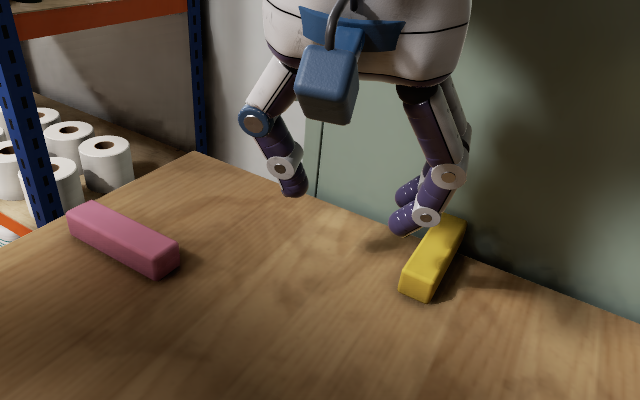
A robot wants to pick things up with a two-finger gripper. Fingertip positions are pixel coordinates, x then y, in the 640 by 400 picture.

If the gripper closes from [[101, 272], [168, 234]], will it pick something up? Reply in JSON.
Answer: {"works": true}

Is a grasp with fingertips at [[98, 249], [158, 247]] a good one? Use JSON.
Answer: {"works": false, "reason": "too_narrow"}

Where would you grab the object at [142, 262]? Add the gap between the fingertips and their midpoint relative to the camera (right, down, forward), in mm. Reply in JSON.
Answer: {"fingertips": [[98, 282], [145, 217]], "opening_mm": 74, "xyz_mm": [-141, 34, 332]}

